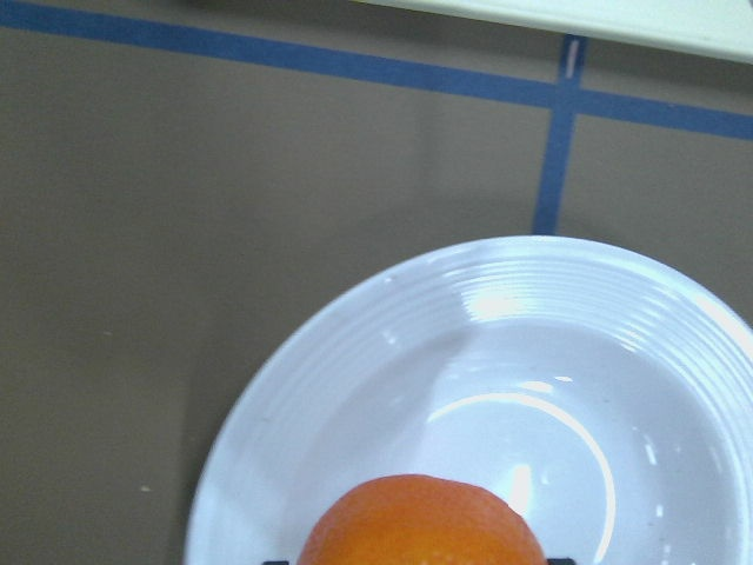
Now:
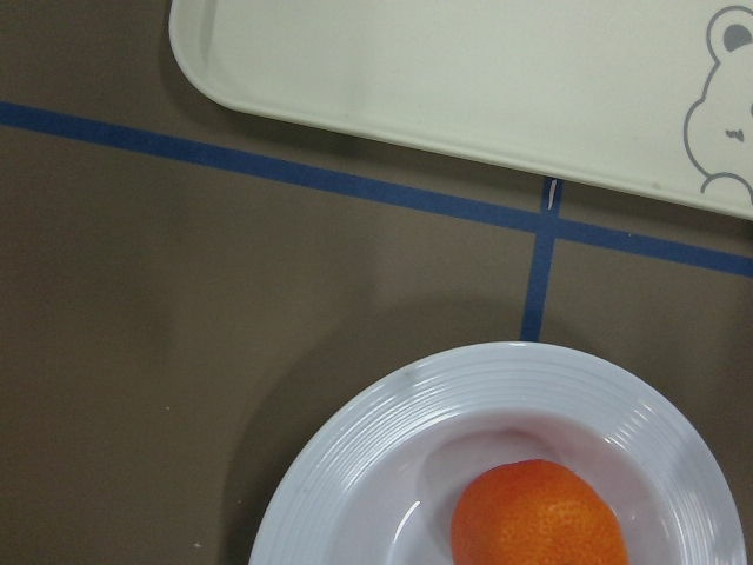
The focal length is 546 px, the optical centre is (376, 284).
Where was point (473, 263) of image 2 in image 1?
[475, 148]
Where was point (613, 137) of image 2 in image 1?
out of view
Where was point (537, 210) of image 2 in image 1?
[553, 79]
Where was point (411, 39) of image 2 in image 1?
out of view
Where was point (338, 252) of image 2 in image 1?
[310, 142]
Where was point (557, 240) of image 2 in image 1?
[578, 116]
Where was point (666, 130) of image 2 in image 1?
out of view
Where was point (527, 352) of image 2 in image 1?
[538, 246]
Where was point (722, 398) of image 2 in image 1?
out of view
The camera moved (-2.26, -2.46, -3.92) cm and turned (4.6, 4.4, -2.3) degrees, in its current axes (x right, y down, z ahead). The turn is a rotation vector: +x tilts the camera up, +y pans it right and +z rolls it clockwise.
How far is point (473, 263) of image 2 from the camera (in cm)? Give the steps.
Same point in image 1: (475, 148)
Lens distortion: small
Without the rotation = (475, 148) rotated by (-4.6, -4.4, 2.3) degrees = (435, 198)
Parallax in y = 198 - 263 = -65 px
Pixels from centre = 198 - 284 = -86 px
Depth = (focal length * move down - pixels from centre * move ahead) / parallax = (546 * (-2.46) - (-86) * (-3.92)) / (-65) = (-1343.16 - 337.12) / (-65) = -1680.28 / (-65) = 25.9 cm
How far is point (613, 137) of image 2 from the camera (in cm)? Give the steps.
Same point in image 1: out of view, so can't triangulate
Depth ≈ 26.7 cm
